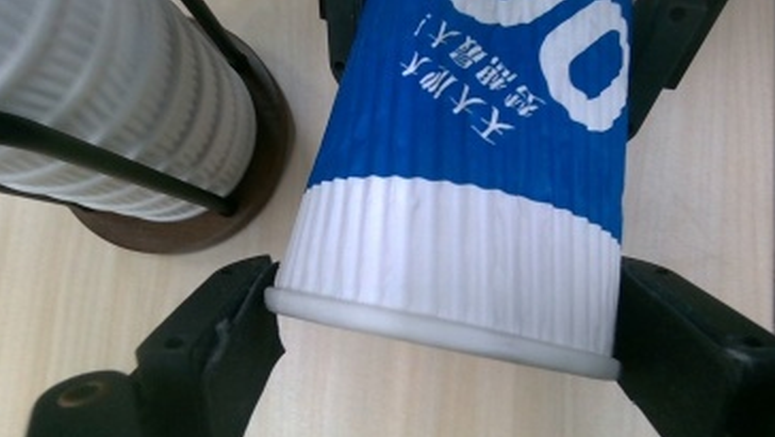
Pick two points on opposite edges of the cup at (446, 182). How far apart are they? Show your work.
Real size ≈ 5.0 cm
Edge pixels: (311, 178), (620, 188)
Size in the image = sqrt((620 - 311)^2 + (188 - 178)^2) = 309 px
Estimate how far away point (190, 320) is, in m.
0.071
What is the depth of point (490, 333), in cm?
6.2
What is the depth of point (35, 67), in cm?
9.5
